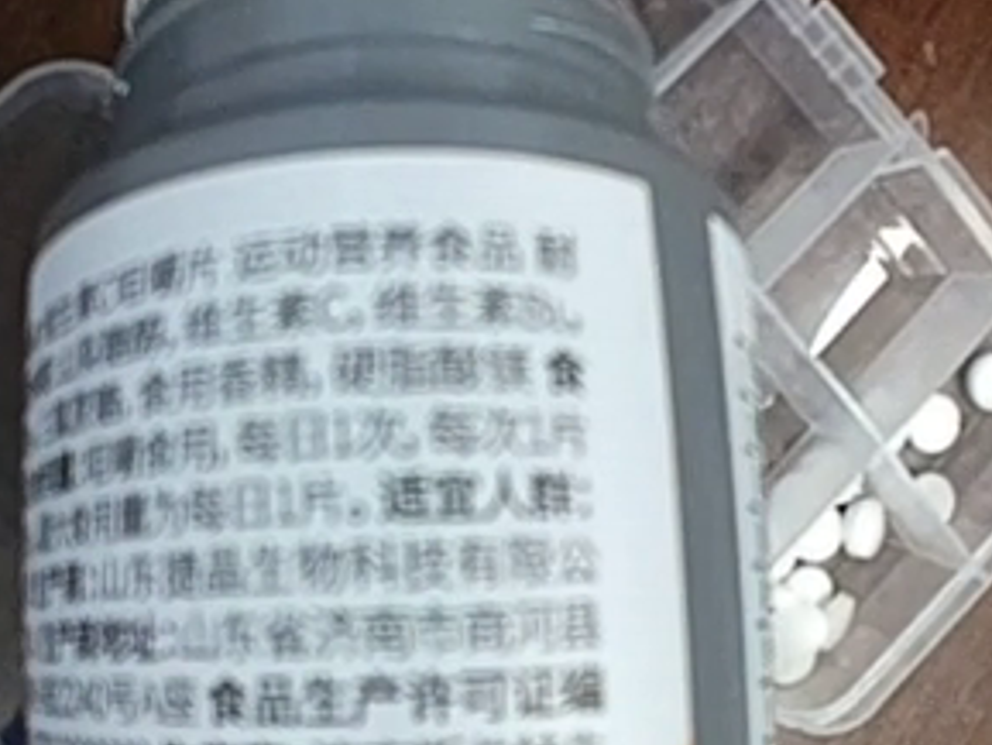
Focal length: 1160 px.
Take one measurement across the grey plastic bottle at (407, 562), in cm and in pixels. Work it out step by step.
True size: about 4.3 cm
Edge pixels: (25, 575), (759, 551)
Size in the image = sqrt((759 - 25)^2 + (575 - 551)^2) = 734 px
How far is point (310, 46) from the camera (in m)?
0.067
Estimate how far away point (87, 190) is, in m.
0.067
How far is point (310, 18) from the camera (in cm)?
6.8
